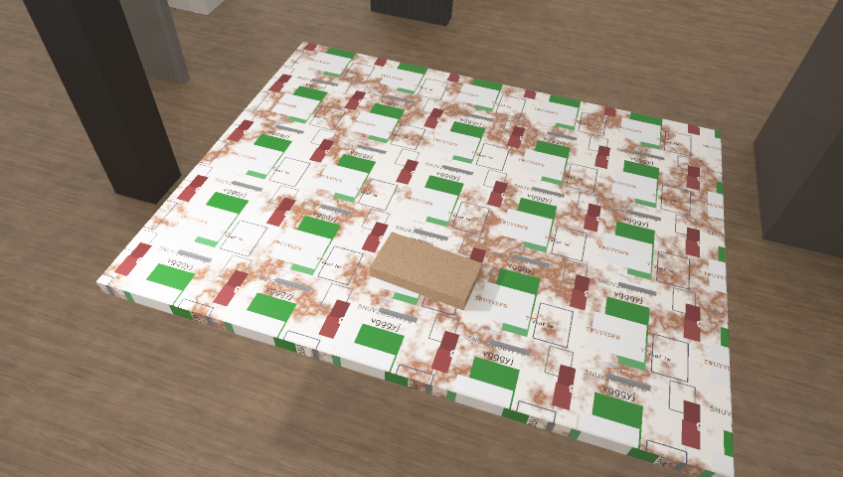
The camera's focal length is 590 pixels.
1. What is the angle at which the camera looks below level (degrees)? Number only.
49
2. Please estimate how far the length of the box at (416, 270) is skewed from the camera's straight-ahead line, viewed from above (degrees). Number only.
70
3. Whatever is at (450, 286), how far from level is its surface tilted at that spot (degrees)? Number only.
0
